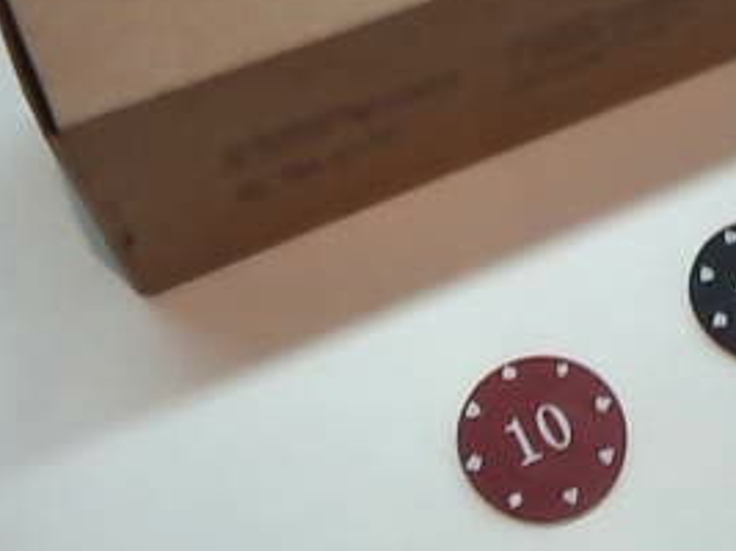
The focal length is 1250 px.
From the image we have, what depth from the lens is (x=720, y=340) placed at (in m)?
0.287

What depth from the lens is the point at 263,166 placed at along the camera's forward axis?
0.281 m

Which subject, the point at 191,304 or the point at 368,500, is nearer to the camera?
the point at 368,500

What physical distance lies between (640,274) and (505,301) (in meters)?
0.034

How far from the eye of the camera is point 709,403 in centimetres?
28.2

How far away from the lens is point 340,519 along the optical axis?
279mm

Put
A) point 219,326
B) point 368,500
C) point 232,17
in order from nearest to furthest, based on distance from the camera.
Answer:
1. point 232,17
2. point 368,500
3. point 219,326

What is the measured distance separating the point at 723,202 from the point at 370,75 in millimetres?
97

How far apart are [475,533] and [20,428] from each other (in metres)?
0.104

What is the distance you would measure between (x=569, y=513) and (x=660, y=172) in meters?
0.091

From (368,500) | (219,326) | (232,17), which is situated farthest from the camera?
(219,326)

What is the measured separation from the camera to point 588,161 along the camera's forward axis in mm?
312

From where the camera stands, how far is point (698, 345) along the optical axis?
0.288 meters

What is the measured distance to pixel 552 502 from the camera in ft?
0.901

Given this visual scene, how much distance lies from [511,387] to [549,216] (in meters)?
0.046

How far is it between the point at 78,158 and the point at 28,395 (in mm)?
69

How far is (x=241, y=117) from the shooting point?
0.264m

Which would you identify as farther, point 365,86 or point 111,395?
point 111,395

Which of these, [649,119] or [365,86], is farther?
[649,119]

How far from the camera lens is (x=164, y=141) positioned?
262 millimetres

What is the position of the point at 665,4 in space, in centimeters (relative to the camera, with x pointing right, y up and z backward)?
(7.0, 6.4, -28.8)

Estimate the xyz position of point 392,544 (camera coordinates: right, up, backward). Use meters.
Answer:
(0.006, -0.058, -0.276)

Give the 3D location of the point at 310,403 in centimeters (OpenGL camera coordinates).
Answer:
(-1.3, -2.9, -29.2)
